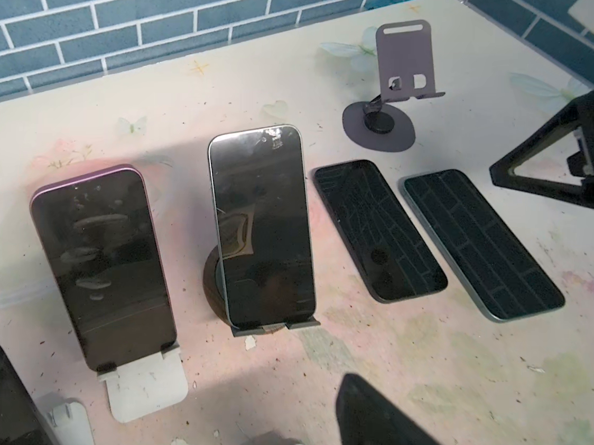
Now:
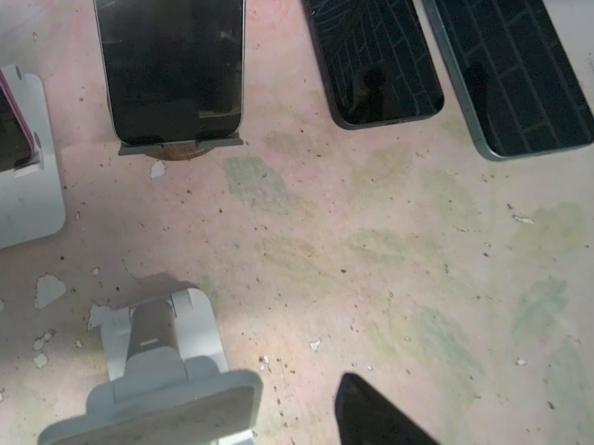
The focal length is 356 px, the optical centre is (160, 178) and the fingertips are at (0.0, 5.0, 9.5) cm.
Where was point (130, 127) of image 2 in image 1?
[240, 316]
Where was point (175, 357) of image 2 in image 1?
out of view
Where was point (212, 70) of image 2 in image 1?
[294, 277]
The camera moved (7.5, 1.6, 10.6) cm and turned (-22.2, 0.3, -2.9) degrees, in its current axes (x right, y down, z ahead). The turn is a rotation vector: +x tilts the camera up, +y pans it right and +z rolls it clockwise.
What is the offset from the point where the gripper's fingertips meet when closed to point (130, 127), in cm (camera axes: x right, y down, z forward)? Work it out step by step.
In image 1: (240, 316)
Lens distortion: small
Corrected for the turn = (240, 316) rotated by (22.2, -0.3, 2.9) degrees = (229, 175)
Disparity in x = 229 − 130 = 99 px
Pixels from centre = 229 − 160 = 69 px
Depth = (focal length × move right − pixels from centre × move ahead) ÷ disparity = (356 × 7.5 − 69 × 10.6) ÷ 99 = (2670 − 731.4) ÷ 99 = 1938.6 ÷ 99 = 19.6 cm
Right of the camera ≈ -1.7 cm
Down from the camera ≈ -2.6 cm
From the fingertips = (right, down, depth) − fingertips = (-1.7, -2.6, 19.6) − (0.0, 5.0, 9.5) = (-1.7, -7.6, 10.1) cm
If I closed now, would that point be between the fingertips? no
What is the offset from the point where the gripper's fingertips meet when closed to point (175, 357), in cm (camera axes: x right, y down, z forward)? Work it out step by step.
In image 1: out of view, so can't triangulate
Depth ≈ 12.7 cm
Right of the camera ≈ 0.5 cm
Down from the camera ≈ 6.0 cm
From the fingertips = (right, down, depth) − fingertips = (0.5, 6.0, 12.7) − (0.0, 5.0, 9.5) = (0.5, 1.0, 3.2) cm
If I closed now, would that point be between the fingertips? no
